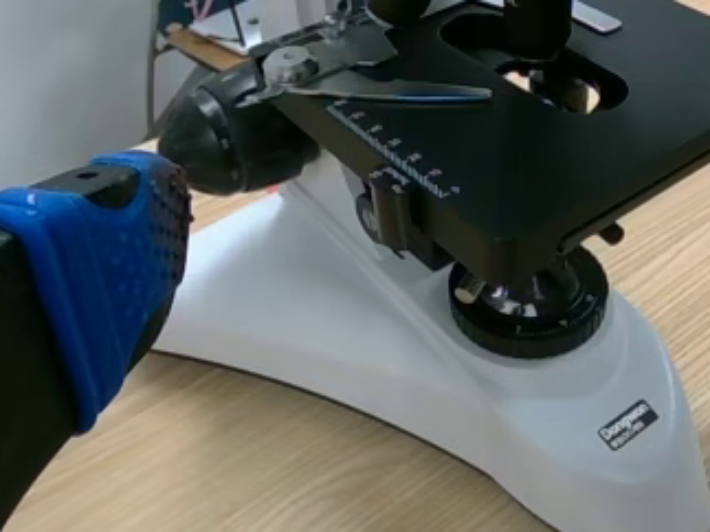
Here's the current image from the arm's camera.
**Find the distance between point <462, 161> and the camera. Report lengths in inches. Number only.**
9.6

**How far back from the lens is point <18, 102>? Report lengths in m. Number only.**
1.428

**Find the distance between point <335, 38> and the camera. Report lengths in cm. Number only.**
29.3

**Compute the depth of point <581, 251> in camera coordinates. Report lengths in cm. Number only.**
35.7

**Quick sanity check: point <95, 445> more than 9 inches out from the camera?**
Yes.

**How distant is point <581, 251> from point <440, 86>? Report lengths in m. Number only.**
0.122

